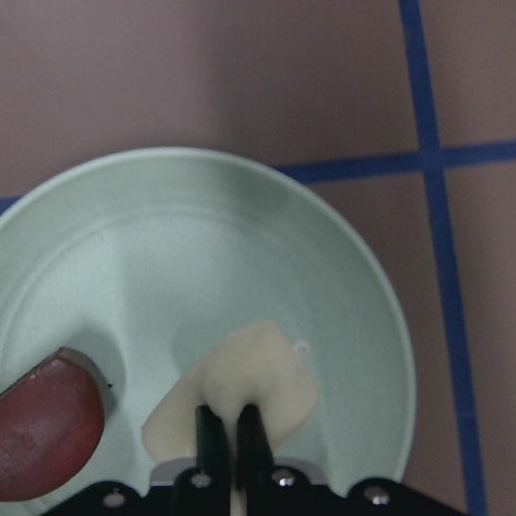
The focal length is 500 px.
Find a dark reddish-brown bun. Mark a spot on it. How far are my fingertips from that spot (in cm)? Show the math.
Where the fingertips would meet: pixel (226, 438), depth ≈ 16.0 cm
Dark reddish-brown bun: pixel (30, 434), depth ≈ 18.6 cm
Ahead = object depth - fingertip depth = 18.6 - 16.0 = 2.6 cm
Right of the fingertips ≈ -7.1 cm
Down from the fingertips ≈ 0.8 cm
Distance = √(ahead² + right² + down²) = √(2.6² + (-7.1)² + 0.8²) = 7.6 cm
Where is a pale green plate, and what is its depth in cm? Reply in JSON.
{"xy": [164, 248], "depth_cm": 22.4}
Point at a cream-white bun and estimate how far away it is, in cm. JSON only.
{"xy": [255, 375], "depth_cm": 20.3}
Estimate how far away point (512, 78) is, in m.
0.235
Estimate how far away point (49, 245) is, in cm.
21.8
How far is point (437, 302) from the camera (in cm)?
23.0
